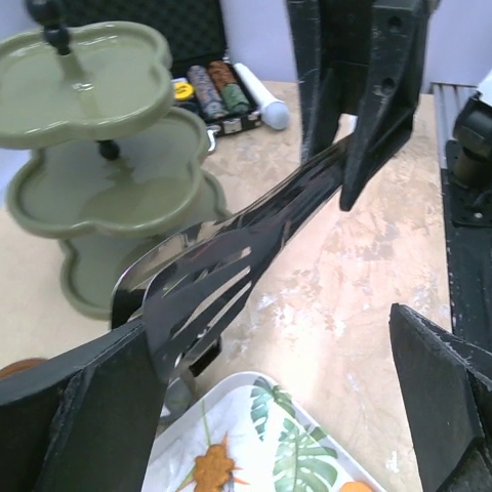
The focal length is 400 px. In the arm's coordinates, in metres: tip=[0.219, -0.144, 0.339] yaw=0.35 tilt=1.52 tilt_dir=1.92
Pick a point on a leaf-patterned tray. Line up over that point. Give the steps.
Leaf-patterned tray: pixel (281, 451)
Going straight down, the gripper lands at: (309, 475)
Offset right in the picture: about -0.029 m
Offset up in the picture: about 0.021 m
Picture right, in the arm's axes = (cos(yaw), sin(yaw)) = (cos(0.35), sin(0.35)) = (0.939, 0.343)
Picture up, in the arm's axes = (-sin(yaw), cos(yaw)) = (-0.343, 0.939)
Move = offset right * picture right + offset up * picture up = -0.029 * (0.939, 0.343) + 0.021 * (-0.343, 0.939) = (-0.034, 0.010) m
Goal = tip + move = (0.219, -0.144) + (-0.034, 0.010) = (0.185, -0.134) m
Length of the move = sqrt((-0.034)^2 + 0.010^2) = 0.035 m
Lined up before the move (within 0.02 m)? 0.035 >= 0.02, so no
